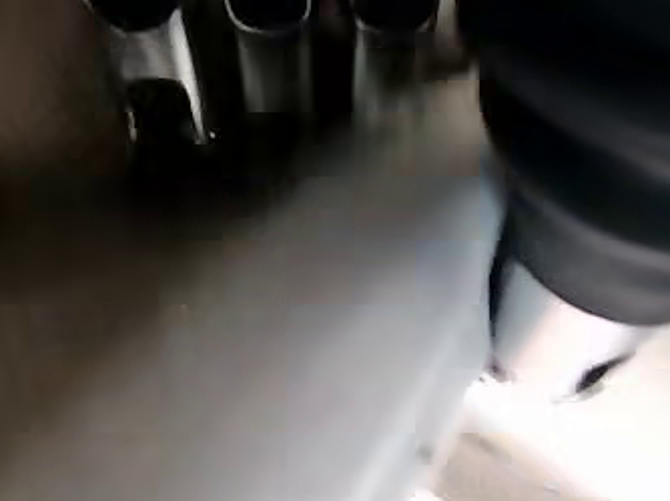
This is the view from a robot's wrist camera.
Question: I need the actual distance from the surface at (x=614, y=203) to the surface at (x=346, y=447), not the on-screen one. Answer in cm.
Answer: ~5.0 cm

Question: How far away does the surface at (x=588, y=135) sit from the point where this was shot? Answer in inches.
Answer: I'd say 2.9 in.

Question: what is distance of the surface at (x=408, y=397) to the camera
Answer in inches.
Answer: The depth is 4.2 in.

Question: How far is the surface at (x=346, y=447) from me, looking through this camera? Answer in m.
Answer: 0.094 m or so.

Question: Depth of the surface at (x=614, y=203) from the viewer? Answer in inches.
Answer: 3.2 in, roughly.

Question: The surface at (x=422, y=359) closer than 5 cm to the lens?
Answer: nope

